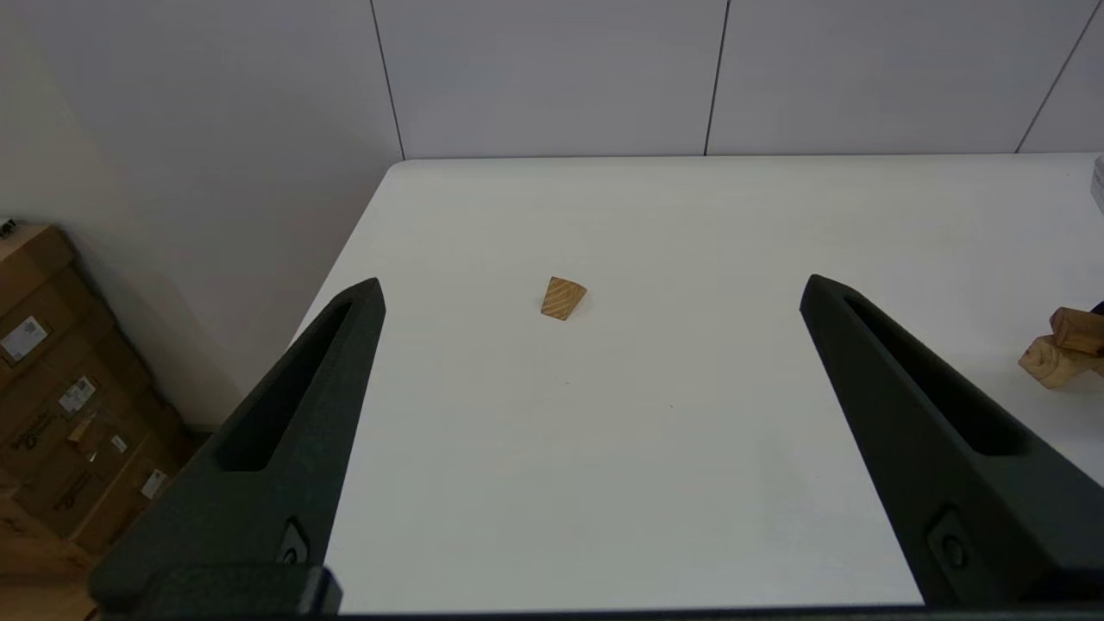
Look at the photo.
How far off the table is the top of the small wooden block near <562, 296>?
1.7 cm
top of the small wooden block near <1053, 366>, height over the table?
3.3 cm
